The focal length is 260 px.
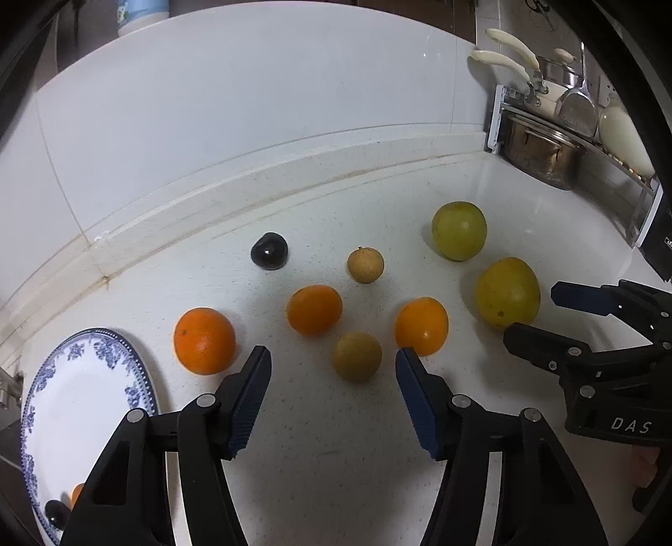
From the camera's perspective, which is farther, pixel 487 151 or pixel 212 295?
pixel 487 151

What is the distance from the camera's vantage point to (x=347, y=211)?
26.2 centimetres

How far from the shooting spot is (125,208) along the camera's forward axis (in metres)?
0.200

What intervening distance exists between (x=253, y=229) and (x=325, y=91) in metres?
0.186

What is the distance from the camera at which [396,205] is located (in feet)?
0.887

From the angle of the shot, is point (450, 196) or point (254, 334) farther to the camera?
point (450, 196)

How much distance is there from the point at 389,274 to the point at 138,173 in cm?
26.3

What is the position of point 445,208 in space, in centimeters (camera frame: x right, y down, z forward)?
(8.9, -6.1, 18.5)

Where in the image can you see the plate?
(75,403)

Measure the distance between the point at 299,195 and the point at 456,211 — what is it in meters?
0.183

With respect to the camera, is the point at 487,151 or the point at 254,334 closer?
the point at 254,334

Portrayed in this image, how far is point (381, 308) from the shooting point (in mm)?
174

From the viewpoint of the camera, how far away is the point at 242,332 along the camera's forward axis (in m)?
0.165

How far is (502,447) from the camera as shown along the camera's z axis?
57 mm

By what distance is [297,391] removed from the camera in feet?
0.447

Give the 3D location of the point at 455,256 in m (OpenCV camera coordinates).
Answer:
(0.100, -0.023, 0.192)

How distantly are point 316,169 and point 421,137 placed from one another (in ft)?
0.633

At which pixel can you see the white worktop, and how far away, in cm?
[319,441], 11.6 cm

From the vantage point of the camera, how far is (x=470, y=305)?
171mm
